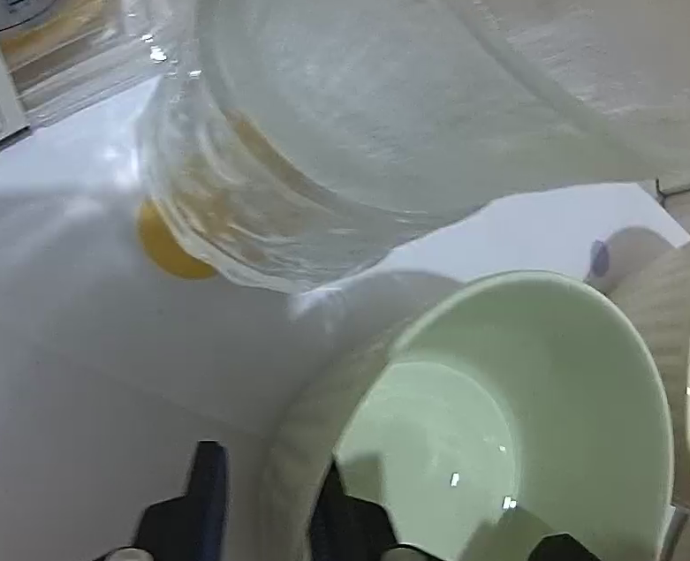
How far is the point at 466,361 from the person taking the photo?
0.163m

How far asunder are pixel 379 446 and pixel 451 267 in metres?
0.060

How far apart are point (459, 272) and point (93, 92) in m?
0.121

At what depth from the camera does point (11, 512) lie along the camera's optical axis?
11.0 centimetres

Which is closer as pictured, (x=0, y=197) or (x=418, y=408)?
(x=0, y=197)

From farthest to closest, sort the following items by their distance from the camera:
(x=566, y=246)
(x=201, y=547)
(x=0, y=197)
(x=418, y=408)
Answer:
(x=566, y=246)
(x=418, y=408)
(x=0, y=197)
(x=201, y=547)

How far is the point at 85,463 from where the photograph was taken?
120 mm

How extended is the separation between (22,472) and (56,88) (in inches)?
3.92

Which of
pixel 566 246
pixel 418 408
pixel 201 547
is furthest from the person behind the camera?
pixel 566 246

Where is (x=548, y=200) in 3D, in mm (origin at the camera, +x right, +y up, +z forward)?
(76, 30, 192)

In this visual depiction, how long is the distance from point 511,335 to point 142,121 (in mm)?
116

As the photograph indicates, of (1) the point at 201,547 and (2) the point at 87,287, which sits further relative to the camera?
(2) the point at 87,287

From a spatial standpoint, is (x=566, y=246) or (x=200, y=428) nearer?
(x=200, y=428)

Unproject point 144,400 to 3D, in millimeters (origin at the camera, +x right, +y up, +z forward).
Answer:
(-50, -30, 128)

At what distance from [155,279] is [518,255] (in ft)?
0.394

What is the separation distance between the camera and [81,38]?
122mm

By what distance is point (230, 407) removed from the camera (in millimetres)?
137

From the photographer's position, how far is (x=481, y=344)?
15.5 centimetres

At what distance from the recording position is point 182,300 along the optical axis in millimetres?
135

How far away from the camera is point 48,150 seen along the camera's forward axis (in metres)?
0.121

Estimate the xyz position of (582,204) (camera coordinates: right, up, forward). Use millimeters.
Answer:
(95, 31, 201)

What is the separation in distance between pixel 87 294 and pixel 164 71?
2.55 inches

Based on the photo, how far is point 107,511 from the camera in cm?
12.1
